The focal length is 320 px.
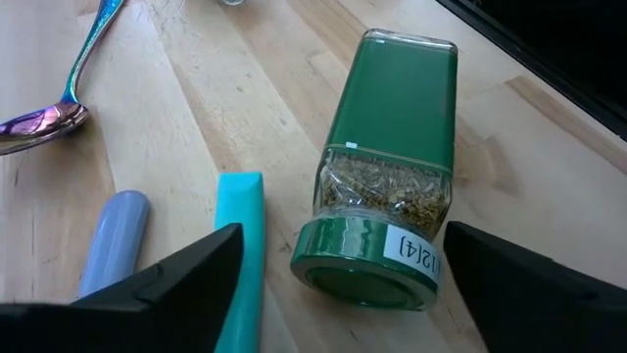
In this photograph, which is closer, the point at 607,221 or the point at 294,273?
the point at 294,273

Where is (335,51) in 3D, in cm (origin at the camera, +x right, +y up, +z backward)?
(1.2, 8.0, -19.7)

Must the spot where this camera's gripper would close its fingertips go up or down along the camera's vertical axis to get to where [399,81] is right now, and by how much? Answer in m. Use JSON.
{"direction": "up", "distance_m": 0.056}

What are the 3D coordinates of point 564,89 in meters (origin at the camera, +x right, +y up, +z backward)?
(0.144, 0.052, -0.181)

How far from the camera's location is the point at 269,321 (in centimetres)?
11.4

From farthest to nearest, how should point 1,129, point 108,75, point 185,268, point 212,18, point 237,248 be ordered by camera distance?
point 212,18 > point 108,75 > point 1,129 > point 237,248 > point 185,268

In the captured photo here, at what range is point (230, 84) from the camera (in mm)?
180

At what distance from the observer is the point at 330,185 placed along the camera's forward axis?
9.9 cm

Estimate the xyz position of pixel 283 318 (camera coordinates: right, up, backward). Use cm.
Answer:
(-1.2, -5.0, -11.5)

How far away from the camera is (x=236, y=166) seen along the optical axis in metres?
0.150

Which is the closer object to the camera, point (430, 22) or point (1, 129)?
point (1, 129)

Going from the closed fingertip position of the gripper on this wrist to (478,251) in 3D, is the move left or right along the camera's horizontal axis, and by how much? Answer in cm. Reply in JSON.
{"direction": "right", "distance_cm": 3.5}

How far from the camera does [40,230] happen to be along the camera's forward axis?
0.424 ft

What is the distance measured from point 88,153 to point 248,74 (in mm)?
92

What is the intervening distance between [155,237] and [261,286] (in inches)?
1.96

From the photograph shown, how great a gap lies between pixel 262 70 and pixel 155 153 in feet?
0.254

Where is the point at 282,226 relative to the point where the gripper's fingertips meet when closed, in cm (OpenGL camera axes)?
(-2.4, 0.0, -2.4)

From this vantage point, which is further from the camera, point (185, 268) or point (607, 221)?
point (607, 221)

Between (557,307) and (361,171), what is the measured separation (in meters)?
0.057

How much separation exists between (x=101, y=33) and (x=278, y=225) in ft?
0.591

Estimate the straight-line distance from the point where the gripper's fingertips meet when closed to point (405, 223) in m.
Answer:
0.025

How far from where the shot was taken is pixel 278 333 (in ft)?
0.367

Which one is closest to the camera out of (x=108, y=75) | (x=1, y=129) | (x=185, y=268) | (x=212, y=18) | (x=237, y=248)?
(x=185, y=268)

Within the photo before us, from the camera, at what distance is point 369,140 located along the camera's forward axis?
104mm

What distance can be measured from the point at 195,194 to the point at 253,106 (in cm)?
5.8

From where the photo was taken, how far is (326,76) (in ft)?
0.606

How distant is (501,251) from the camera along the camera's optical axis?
0.080m
